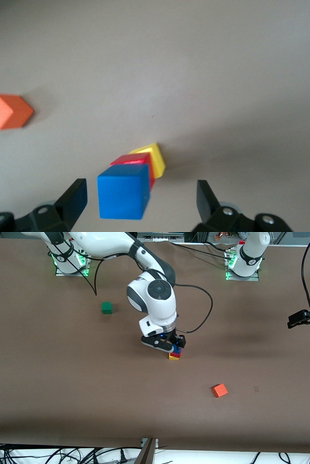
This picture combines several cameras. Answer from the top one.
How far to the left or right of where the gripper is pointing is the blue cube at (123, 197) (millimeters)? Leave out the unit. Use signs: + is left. 24
